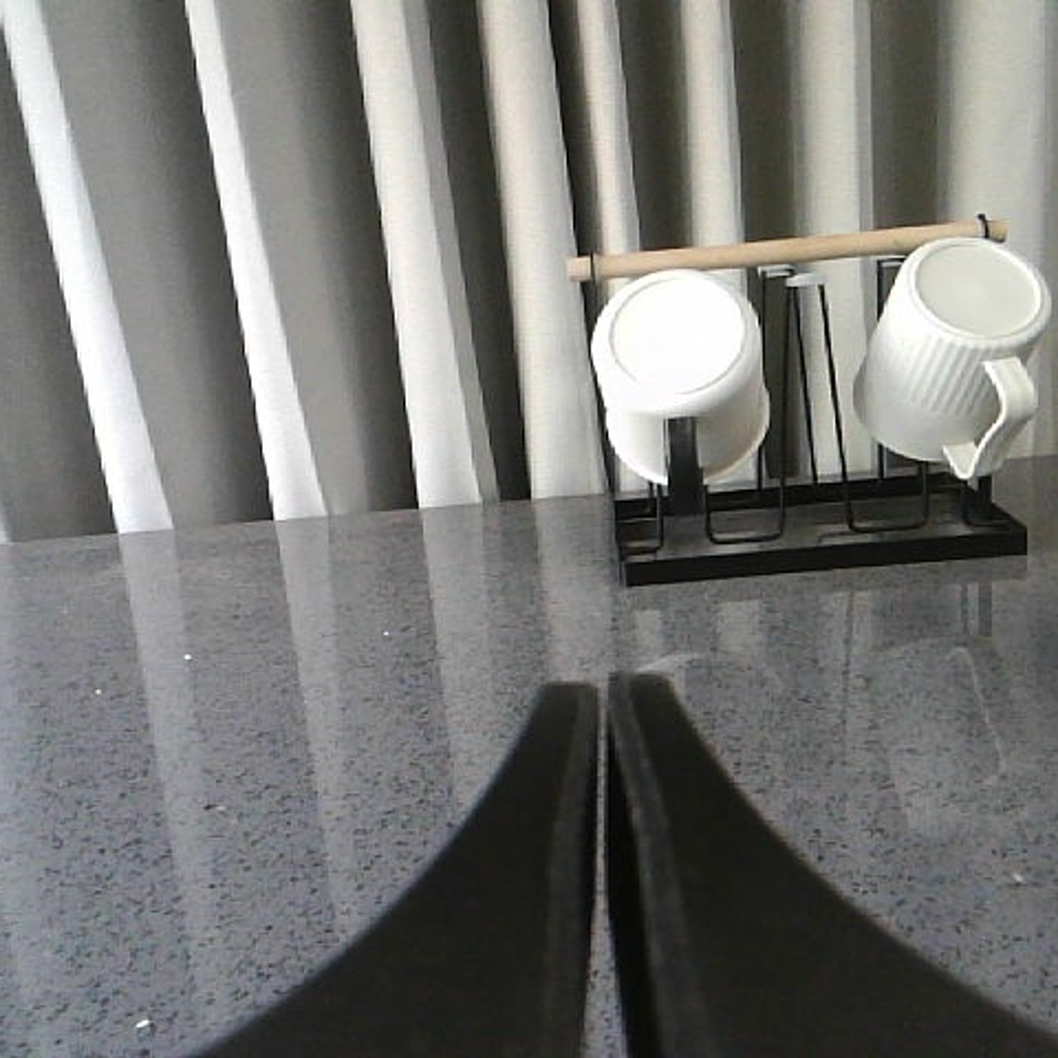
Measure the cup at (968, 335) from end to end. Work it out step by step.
Physical size: about 11.9 cm
Endpoints: (919, 459), (1005, 246)
Size in pixels = sqrt((1005 - 919)^2 + (459 - 246)^2) = 230 px
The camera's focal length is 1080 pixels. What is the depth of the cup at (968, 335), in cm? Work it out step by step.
Depth = focal length * physical size / size in pixels = 1080 * 11.9 / 230 = 55.9 cm
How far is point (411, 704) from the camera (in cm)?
47.6
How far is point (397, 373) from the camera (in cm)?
79.2
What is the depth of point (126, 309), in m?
0.744
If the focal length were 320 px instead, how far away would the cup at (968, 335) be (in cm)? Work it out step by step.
Depth = focal length * physical size / size in pixels = 320 * 11.9 / 230 = 16.6 cm
